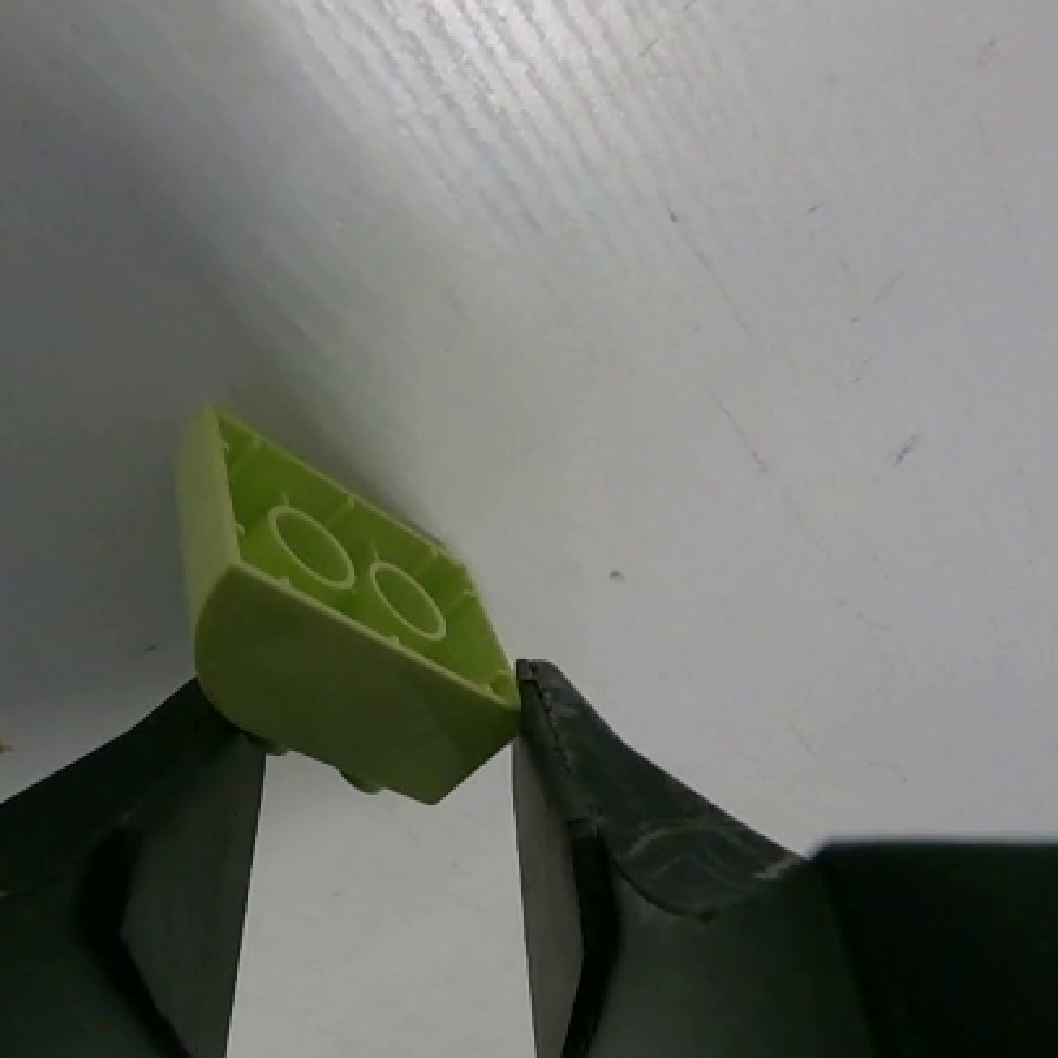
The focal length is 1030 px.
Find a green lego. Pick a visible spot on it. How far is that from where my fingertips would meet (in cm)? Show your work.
Where the fingertips would meet: at (389, 680), depth ≈ 14.9 cm
Green lego: at (345, 647), depth ≈ 11.0 cm
Forward = object depth - fingertip depth = 11.0 - 14.9 = -3.9 cm
Right of the fingertips ≈ -0.3 cm
Down from the fingertips ≈ -0.8 cm
Total distance = √(forward² + right² + down²) = √((-3.9)² + (-0.3)² + (-0.8)²) = 4.0 cm
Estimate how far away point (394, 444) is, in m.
0.14
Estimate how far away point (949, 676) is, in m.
0.21
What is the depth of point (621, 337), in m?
0.14
